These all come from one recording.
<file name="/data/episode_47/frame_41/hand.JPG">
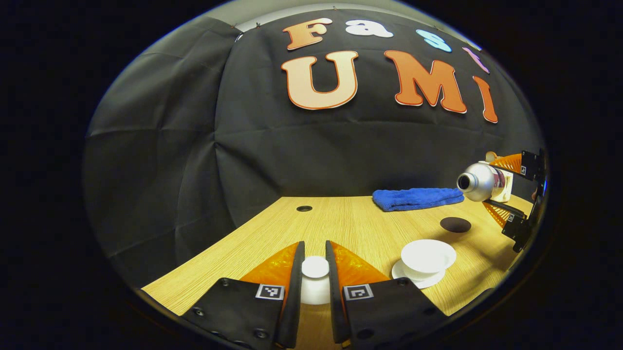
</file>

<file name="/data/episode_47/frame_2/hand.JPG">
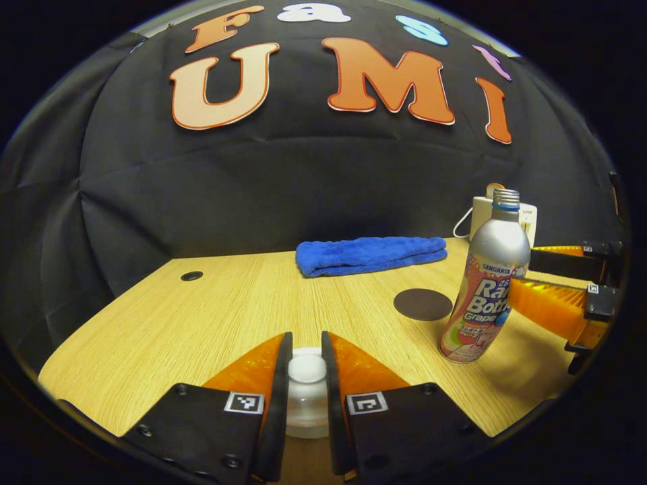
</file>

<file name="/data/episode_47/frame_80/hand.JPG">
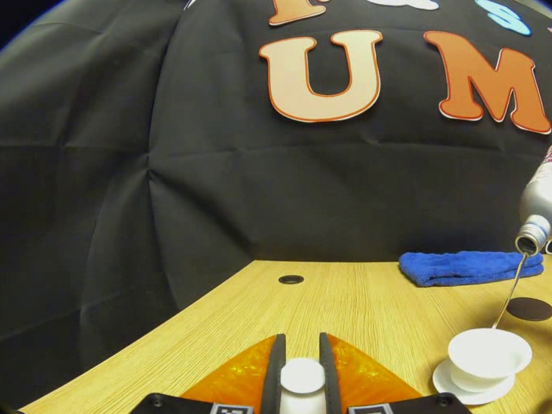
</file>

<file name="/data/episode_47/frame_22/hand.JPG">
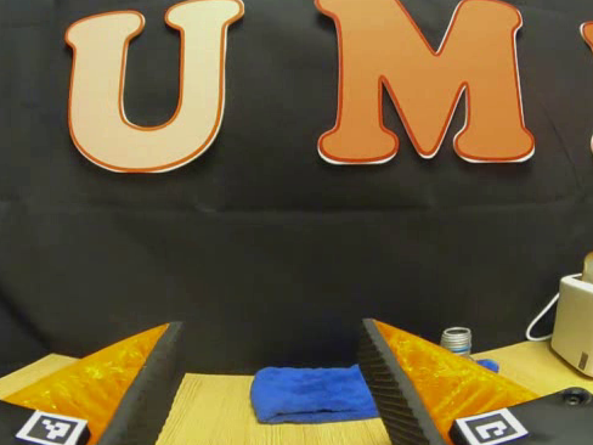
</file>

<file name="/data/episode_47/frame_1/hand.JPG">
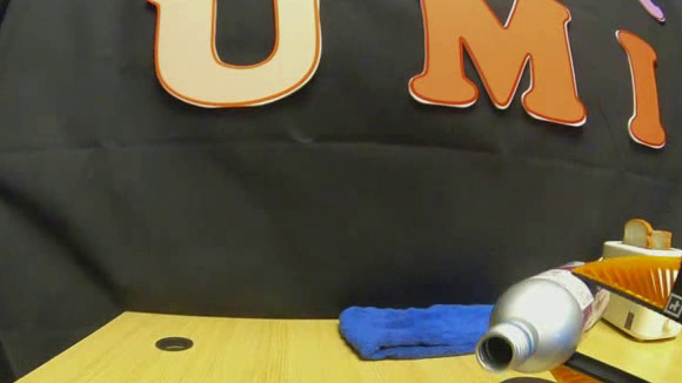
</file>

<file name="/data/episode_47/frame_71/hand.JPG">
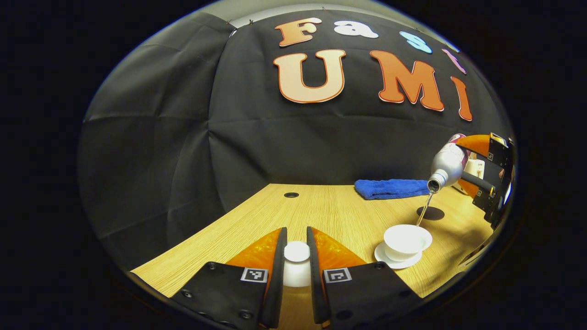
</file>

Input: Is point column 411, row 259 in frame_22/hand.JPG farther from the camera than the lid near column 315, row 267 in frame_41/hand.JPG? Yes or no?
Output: Yes
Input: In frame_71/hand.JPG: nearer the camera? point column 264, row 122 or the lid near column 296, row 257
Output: lid near column 296, row 257
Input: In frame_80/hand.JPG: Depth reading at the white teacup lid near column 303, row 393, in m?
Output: 0.075
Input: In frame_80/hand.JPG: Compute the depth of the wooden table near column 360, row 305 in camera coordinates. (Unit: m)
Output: 0.377
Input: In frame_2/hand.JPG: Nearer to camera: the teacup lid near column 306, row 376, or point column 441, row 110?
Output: teacup lid near column 306, row 376
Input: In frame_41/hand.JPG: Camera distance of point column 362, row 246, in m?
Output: 0.282
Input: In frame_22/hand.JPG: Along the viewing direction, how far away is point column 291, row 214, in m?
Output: 0.573
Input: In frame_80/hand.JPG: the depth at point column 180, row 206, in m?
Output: 0.648
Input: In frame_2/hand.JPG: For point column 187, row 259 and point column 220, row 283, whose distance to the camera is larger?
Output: point column 187, row 259
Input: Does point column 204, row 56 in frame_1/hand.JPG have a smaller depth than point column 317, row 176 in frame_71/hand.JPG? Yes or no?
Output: Yes
